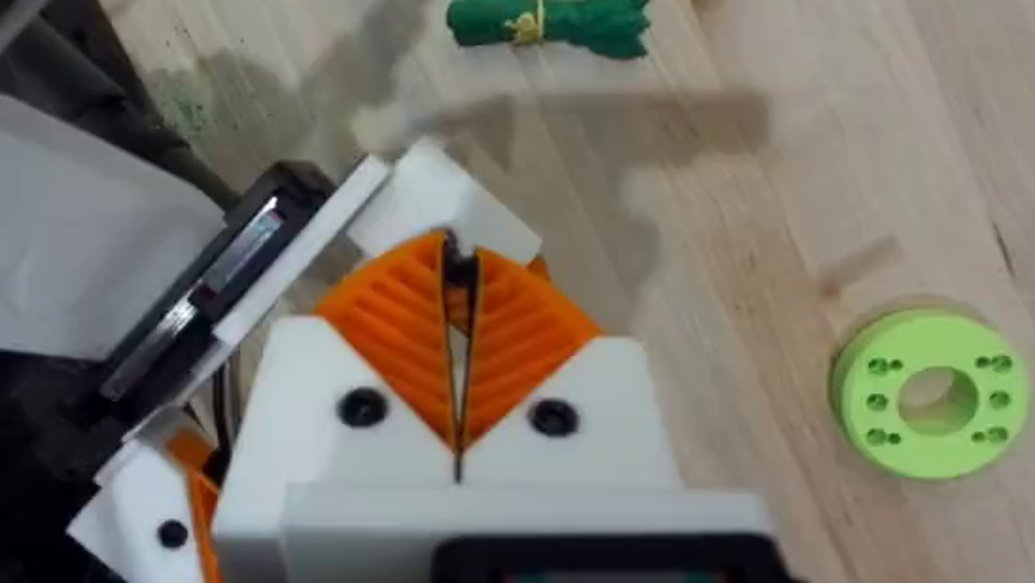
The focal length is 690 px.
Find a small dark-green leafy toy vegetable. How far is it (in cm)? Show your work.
Position in the image: (553, 19)
Edges: (447, 23), (649, 23)
Apparent size = 649 - 447 = 202 px
Actual size ≈ 9.8 cm
Distance from the camera = focal length * actual size / apparent size = 690 * 9.8 / 202 = 33.5 cm
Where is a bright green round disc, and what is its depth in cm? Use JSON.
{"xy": [931, 392], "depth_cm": 36.8}
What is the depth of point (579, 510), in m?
0.107
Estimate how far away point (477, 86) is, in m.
0.373
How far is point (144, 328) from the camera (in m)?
0.204
